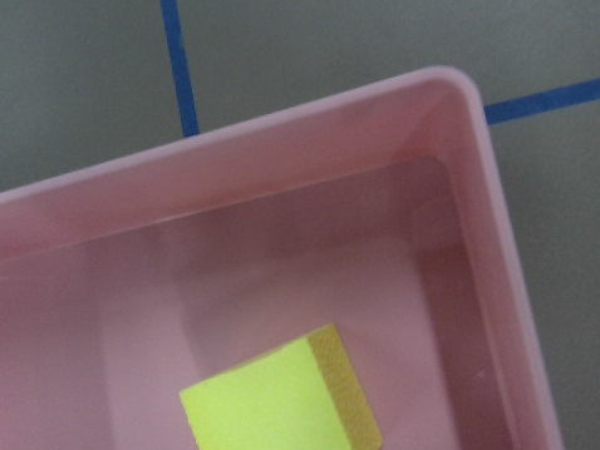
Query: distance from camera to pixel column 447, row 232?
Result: 11.8 in
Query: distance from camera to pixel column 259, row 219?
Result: 12.7 in
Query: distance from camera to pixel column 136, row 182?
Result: 9.9 in
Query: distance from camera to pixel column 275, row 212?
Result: 12.6 in
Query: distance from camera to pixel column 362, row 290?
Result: 12.2 in
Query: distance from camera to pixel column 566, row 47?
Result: 11.7 in
